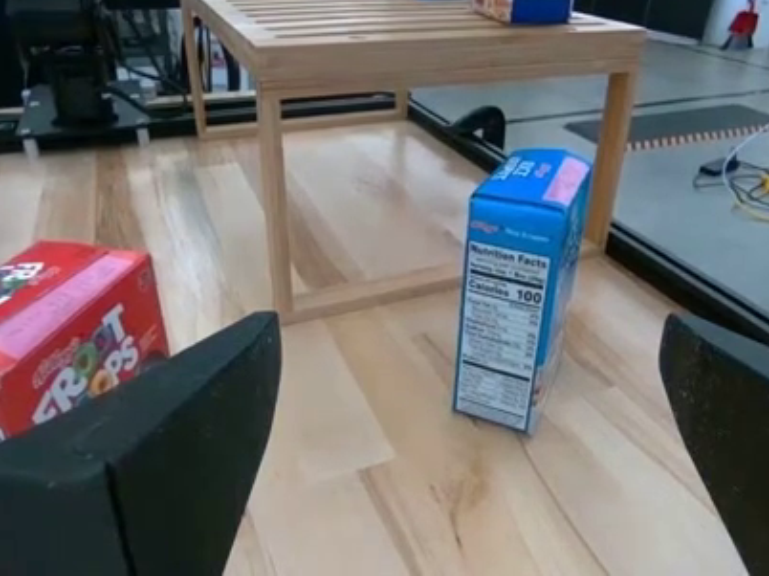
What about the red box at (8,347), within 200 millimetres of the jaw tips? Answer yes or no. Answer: Yes
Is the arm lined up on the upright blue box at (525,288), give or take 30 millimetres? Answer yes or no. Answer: No
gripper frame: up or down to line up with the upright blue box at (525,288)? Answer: down
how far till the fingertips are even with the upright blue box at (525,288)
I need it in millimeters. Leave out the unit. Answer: 151
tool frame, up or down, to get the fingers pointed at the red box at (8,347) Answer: down
